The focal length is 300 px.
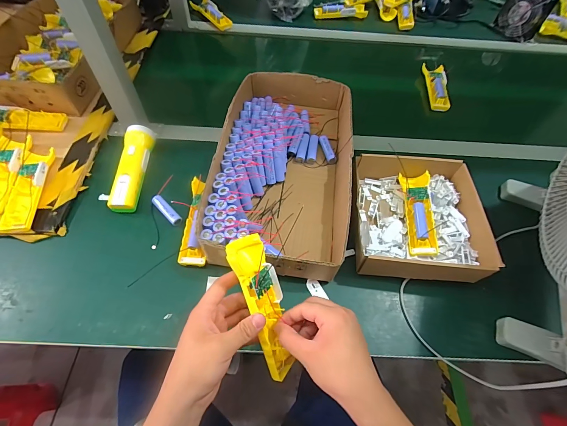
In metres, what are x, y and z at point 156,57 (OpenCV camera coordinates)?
(-0.376, -0.462, 0.875)

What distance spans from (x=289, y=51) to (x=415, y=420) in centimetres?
135.9

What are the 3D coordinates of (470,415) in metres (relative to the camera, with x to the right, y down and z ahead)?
(0.663, 0.716, 1.045)

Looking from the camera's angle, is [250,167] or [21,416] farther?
[21,416]

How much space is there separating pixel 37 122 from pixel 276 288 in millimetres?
601

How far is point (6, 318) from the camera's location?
16.86 inches

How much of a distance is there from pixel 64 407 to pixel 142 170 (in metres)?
0.970

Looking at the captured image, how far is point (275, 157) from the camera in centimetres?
53.9

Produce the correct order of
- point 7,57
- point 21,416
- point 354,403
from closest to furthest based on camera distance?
1. point 354,403
2. point 7,57
3. point 21,416

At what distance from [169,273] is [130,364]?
0.297 m

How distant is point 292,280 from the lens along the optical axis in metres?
0.477

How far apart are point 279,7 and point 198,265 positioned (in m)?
0.853

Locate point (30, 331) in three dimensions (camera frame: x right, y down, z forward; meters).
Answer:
(-0.361, 0.169, 0.421)

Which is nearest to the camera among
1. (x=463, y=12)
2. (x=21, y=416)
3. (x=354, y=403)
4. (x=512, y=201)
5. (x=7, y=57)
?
(x=354, y=403)

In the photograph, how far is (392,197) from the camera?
22.07 inches

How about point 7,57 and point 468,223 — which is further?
point 7,57

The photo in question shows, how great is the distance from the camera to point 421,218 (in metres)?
0.494

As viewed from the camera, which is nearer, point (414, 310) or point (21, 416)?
point (414, 310)

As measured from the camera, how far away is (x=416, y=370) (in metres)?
1.084

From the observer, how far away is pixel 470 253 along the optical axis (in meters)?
0.473

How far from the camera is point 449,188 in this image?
537mm

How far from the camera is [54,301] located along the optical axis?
0.445 m

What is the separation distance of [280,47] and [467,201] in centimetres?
82.0
